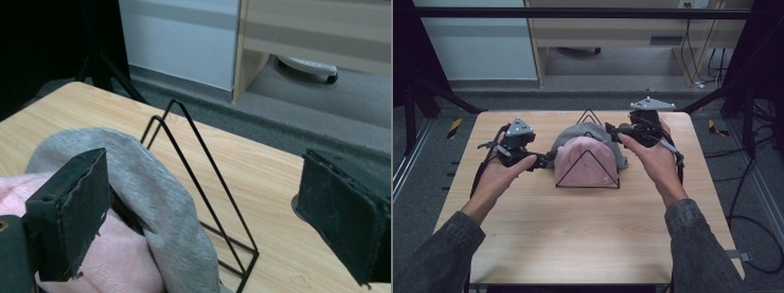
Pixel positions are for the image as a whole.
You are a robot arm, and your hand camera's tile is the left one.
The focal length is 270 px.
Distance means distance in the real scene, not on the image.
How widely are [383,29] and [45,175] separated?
127.8 cm

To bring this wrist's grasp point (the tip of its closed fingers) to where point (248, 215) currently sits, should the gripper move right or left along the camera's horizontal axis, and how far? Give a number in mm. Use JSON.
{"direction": "right", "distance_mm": 65}

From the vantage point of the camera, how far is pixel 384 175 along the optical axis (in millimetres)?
1147

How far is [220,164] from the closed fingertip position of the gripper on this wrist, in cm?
29.7

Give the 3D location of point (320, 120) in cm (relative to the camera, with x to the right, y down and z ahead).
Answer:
(65.2, -13.7, 141.7)

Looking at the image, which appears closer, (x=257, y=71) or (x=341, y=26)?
(x=341, y=26)

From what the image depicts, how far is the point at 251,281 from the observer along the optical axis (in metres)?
0.283

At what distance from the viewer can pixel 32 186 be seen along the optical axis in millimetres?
136

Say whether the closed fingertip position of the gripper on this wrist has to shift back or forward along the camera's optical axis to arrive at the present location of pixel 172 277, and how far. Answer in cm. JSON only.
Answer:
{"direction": "forward", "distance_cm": 4.6}

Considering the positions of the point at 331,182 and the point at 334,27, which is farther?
the point at 334,27

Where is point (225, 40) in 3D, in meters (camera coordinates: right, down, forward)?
(0.151, -0.537, 1.355)

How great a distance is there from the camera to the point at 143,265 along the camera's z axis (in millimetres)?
158

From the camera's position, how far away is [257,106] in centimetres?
151.8

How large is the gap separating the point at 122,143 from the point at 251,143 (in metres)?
0.303

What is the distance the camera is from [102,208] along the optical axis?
9.0cm

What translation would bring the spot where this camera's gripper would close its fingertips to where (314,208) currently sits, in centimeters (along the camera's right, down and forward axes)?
(3.7, 1.4, -2.1)

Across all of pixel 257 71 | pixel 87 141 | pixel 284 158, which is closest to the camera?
pixel 87 141

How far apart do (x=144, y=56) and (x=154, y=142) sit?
4.583 feet

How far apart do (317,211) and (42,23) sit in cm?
166.5

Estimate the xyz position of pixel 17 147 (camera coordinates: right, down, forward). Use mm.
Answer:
(-308, 1, 443)

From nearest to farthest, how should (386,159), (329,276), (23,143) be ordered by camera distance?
(329,276)
(23,143)
(386,159)

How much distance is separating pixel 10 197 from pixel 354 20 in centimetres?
128.5

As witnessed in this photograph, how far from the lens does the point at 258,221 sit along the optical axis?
336 millimetres

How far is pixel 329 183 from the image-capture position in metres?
0.084

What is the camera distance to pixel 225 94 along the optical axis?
154.5 centimetres

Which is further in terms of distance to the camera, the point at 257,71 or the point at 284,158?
the point at 257,71

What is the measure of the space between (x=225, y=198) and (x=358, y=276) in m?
0.290
